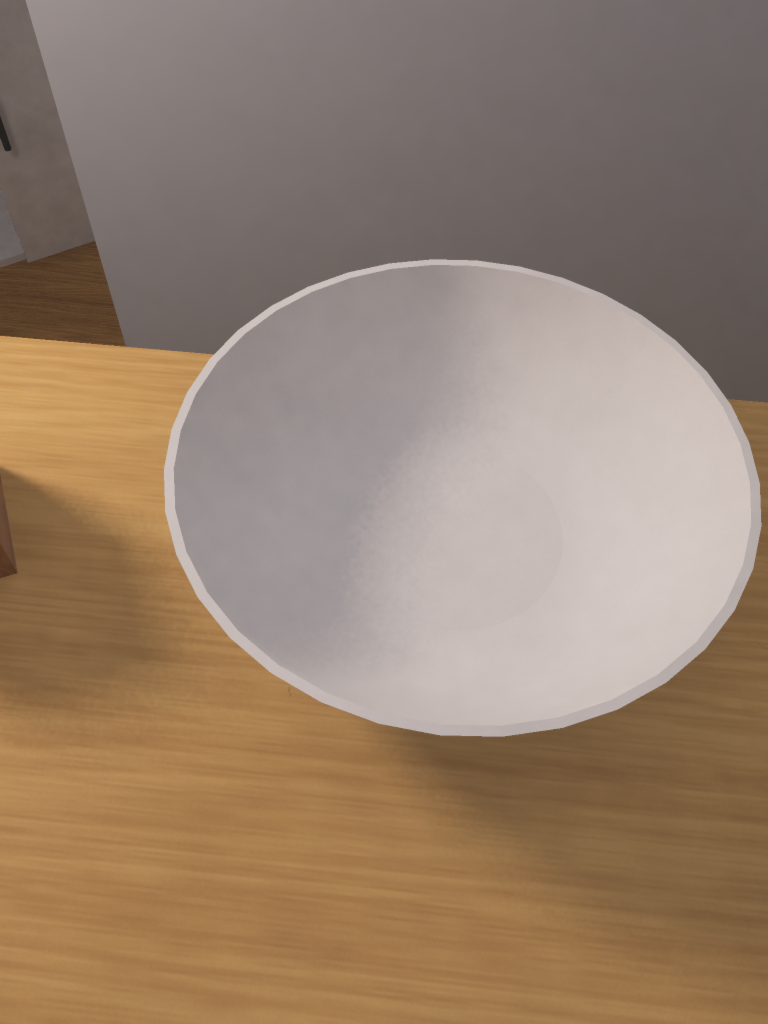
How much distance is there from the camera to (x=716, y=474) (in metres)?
0.31

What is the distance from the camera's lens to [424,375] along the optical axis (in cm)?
36.3

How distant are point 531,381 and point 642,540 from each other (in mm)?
76

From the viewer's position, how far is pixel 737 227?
0.73m

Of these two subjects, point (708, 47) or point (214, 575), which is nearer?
point (214, 575)

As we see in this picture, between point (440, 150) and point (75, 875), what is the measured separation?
0.58m

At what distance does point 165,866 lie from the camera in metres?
0.27

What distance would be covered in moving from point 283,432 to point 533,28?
1.382ft

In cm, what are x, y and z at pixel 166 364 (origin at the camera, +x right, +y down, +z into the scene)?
(-8.8, -5.9, 38.5)

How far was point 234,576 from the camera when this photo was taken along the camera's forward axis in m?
0.30

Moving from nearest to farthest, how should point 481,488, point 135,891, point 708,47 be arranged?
point 135,891
point 481,488
point 708,47

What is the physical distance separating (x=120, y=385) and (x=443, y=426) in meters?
0.13

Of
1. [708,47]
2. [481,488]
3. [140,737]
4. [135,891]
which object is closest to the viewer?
[135,891]

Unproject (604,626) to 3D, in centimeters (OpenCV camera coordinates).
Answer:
(7.0, 3.6, 30.5)

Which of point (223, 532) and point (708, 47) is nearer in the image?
point (223, 532)

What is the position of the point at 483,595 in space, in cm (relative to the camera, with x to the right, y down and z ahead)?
(3.3, 2.8, 32.1)

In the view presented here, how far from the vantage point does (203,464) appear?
0.31 meters

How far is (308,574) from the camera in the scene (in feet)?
1.05

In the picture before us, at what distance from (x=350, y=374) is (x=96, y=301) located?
143.4cm

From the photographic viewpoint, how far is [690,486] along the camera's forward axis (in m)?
0.32

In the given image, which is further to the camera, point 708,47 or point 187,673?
point 708,47

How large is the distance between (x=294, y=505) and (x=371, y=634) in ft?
0.18

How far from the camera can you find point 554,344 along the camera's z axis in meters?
0.35
